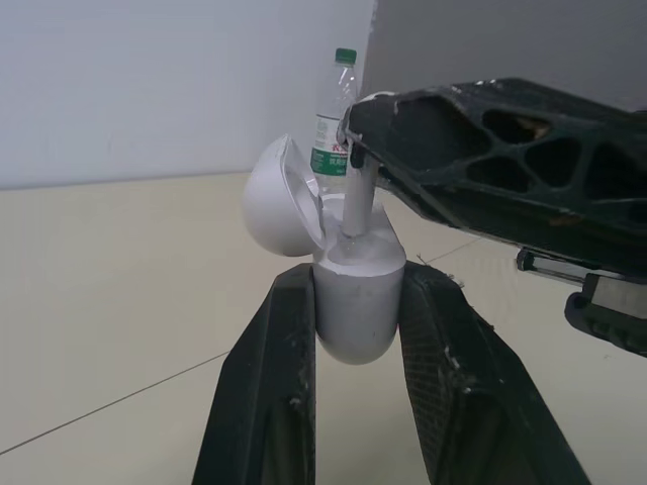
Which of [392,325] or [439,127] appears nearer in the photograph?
[439,127]

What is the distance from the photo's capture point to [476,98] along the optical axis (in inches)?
2.47

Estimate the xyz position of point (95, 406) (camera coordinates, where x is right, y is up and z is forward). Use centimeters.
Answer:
(-12.6, -9.0, 21.6)

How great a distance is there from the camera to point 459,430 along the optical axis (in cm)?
6.1

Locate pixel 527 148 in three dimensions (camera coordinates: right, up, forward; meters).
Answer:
(0.031, 0.015, 0.062)

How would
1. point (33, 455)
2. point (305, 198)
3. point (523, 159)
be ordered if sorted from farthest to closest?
1. point (33, 455)
2. point (305, 198)
3. point (523, 159)

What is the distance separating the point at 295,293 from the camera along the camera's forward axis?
0.077 meters

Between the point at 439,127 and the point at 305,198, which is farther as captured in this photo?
the point at 305,198

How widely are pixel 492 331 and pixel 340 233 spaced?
3.7cm

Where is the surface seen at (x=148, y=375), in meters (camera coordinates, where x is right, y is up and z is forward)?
(-0.109, -0.081, 0.242)

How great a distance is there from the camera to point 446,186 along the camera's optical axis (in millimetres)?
66

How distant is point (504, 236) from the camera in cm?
6.9

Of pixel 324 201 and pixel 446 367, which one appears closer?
pixel 446 367

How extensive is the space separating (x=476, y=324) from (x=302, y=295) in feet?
0.104

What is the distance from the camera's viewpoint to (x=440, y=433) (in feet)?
0.212

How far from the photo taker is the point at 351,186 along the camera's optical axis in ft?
0.265

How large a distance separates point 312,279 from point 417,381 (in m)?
0.029

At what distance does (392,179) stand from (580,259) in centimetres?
3.5

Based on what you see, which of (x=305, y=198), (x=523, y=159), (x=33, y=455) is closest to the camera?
(x=523, y=159)

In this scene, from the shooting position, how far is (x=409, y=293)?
8.1cm

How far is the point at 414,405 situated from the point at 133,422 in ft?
0.624

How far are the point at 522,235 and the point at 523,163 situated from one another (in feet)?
0.042

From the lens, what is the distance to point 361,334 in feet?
0.283
